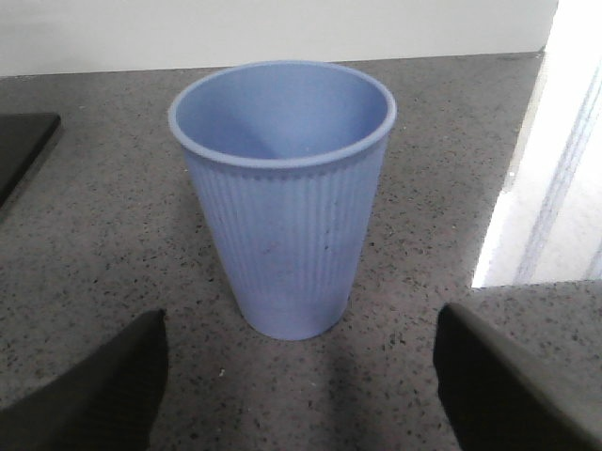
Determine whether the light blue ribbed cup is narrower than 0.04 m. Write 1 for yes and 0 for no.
0
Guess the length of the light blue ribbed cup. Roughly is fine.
approximately 0.11 m
